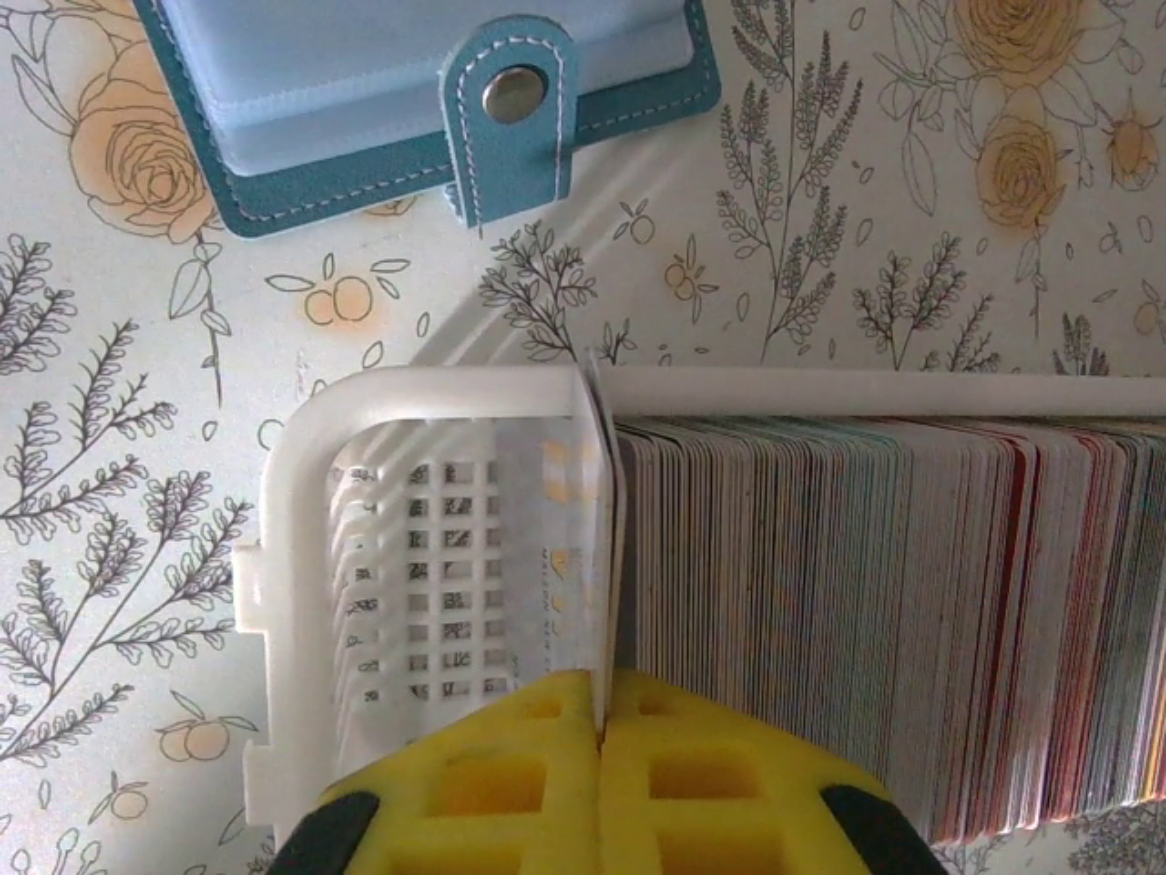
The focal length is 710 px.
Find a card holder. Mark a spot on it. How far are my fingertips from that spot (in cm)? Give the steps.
Where the fingertips would meet: at (597, 708), depth ~ 9.3 cm
Card holder: at (321, 110), depth ~ 12.9 cm
Ahead = object depth - fingertip depth = 12.9 - 9.3 = 3.6 cm
Right of the fingertips ~ -5.0 cm
Down from the fingertips ~ -9.5 cm
Straight-line distance = sqrt(ahead**2 + right**2 + down**2) = sqrt(3.6**2 + (-5.0)**2 + (-9.5)**2) = 11.3 cm
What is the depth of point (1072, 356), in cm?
20.0
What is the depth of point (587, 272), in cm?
15.7
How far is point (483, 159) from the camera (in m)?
0.118
